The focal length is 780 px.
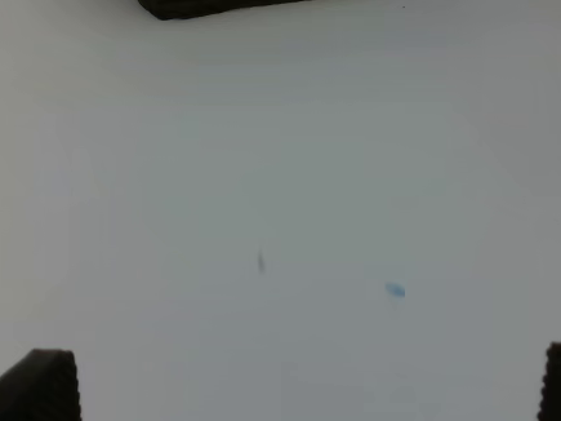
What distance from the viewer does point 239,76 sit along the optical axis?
0.506 metres

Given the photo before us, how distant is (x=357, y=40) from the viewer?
20.84 inches

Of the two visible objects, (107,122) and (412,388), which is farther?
(107,122)

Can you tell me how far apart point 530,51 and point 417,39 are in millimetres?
76

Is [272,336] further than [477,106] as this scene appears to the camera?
No

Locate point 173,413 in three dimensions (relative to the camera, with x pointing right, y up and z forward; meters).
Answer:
(-0.049, -0.093, 0.367)

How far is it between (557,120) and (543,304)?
136 mm

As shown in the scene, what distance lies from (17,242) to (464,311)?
239 mm

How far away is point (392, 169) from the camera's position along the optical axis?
1.504 feet

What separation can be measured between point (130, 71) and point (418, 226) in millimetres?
214

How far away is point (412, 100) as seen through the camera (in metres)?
0.494

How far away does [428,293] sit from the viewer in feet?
1.332

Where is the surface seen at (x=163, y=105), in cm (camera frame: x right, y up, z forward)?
(-7.4, 6.6, 48.9)

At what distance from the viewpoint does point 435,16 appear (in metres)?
0.546

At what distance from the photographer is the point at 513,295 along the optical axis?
0.406 metres

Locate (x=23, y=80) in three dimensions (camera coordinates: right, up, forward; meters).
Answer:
(-0.164, 0.083, 0.500)

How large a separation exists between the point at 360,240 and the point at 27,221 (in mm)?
183

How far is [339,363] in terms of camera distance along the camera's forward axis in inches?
15.04

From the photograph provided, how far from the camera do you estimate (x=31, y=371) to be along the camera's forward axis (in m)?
0.111

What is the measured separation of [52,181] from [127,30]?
0.447 feet
